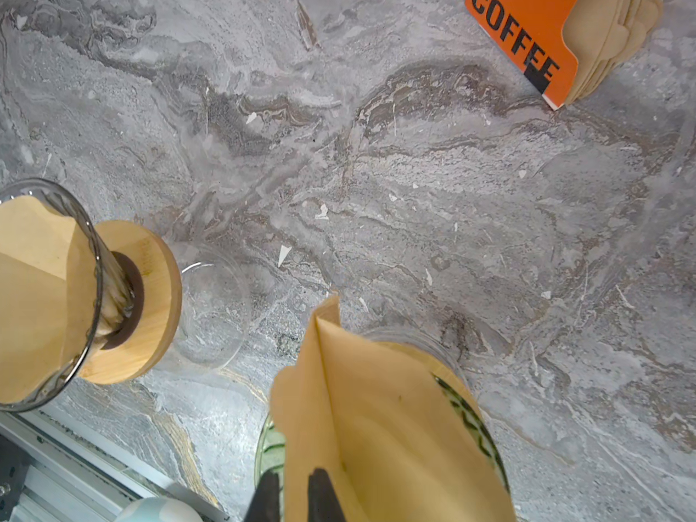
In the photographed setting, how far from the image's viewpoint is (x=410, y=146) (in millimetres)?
322

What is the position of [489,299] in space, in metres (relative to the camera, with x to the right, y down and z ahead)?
(0.103, 0.028, 0.294)

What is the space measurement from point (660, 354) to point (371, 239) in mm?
204

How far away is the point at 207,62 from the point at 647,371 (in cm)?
44.2

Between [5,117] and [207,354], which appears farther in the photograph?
[5,117]

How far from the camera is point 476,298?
0.296m

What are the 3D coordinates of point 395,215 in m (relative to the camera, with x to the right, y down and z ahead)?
(0.036, -0.034, 0.316)

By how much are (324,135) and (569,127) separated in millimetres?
187

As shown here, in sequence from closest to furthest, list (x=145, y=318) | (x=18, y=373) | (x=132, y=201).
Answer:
(x=18, y=373) → (x=145, y=318) → (x=132, y=201)

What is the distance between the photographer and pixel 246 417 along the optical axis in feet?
1.022

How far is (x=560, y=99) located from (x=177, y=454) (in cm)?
41.9

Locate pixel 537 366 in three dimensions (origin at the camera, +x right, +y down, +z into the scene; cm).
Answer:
(13.2, 7.1, 28.2)

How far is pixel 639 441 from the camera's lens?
0.266 meters

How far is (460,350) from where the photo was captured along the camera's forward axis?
0.292 m

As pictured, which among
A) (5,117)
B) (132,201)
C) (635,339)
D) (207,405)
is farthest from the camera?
(5,117)

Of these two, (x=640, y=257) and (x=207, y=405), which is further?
(x=207, y=405)

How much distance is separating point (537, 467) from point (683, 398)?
0.097m

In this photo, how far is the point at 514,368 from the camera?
28.4cm

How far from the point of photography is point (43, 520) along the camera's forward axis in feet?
1.079

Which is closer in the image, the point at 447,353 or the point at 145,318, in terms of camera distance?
the point at 145,318

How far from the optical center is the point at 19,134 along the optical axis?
1.361 ft

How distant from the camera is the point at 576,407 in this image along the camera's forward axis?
275 millimetres

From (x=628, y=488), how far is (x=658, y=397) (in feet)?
0.194
